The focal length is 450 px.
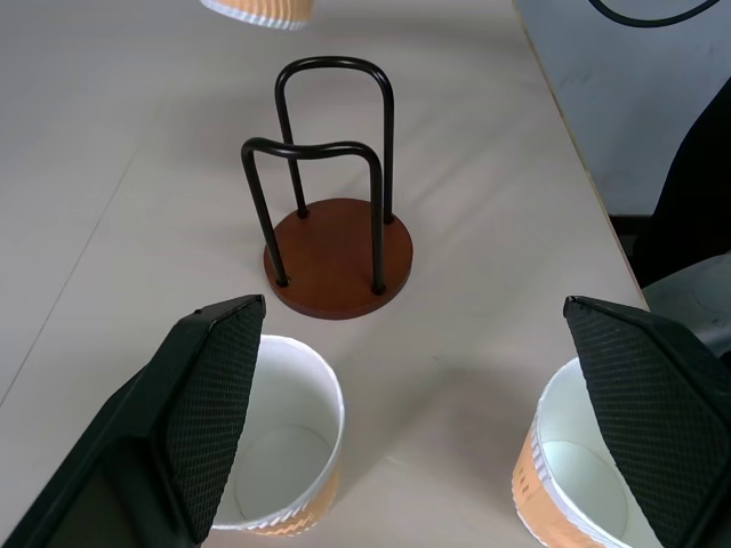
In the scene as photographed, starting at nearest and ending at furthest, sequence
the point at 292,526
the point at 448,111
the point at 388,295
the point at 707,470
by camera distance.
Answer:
the point at 707,470
the point at 292,526
the point at 388,295
the point at 448,111

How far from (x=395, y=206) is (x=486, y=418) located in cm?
17.3

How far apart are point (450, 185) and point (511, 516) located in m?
0.240

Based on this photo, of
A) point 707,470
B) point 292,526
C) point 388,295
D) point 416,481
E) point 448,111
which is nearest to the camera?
point 707,470

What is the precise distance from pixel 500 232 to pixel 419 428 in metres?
0.159

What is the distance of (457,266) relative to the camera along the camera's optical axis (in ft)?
1.038

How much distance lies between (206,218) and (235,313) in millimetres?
290

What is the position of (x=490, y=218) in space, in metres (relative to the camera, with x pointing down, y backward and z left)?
(-0.044, -0.341, -0.094)

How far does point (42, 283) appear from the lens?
326 mm

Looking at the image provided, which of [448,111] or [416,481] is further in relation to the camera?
[448,111]

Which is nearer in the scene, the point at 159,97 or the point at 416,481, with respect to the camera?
the point at 416,481

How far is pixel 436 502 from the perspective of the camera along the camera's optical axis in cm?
23.1

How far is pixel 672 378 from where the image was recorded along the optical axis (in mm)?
68

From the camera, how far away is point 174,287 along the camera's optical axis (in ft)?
1.038

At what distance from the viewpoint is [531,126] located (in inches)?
15.94

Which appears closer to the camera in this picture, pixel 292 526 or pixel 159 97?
pixel 292 526

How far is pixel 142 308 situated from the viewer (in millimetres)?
308

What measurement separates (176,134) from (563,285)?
36.2 cm

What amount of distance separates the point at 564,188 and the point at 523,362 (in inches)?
6.34

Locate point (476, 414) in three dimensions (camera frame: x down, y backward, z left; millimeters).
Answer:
(80, -256, -63)

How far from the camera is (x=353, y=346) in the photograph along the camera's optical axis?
28.4 centimetres

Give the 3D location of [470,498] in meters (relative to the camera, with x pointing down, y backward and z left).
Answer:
(0.116, -0.232, -0.054)

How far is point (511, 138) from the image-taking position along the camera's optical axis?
1.295 feet
